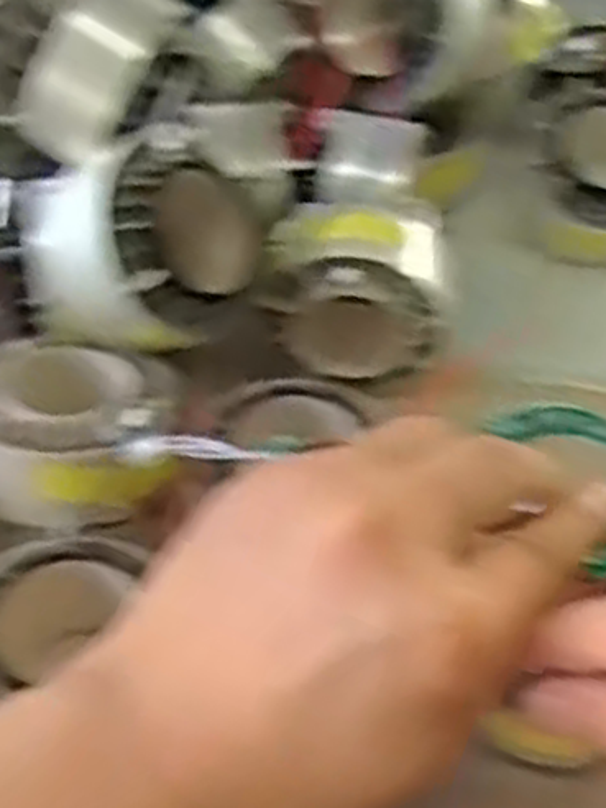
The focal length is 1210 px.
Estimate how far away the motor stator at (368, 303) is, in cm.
41.6
